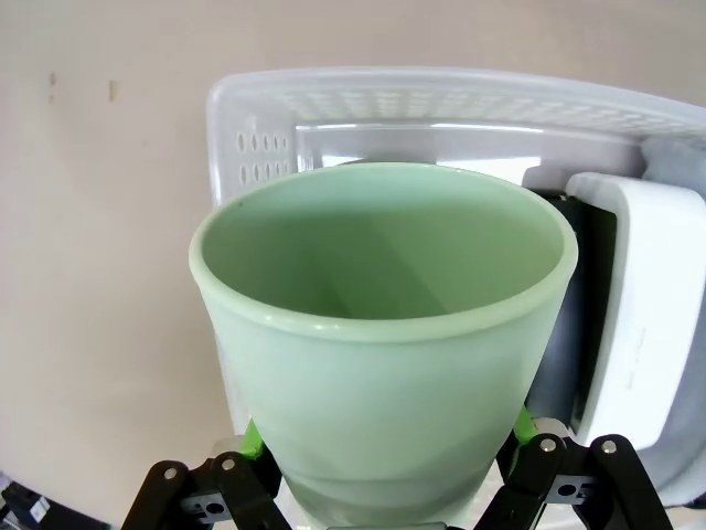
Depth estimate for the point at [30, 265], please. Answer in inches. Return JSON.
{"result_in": 8.9}

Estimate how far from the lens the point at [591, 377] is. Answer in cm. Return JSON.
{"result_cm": 16.1}

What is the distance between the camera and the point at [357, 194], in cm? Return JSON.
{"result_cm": 12.3}

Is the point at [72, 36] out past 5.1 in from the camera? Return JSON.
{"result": true}

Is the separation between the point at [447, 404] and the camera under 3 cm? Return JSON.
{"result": false}

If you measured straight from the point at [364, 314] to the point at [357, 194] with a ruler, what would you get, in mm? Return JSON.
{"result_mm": 43}

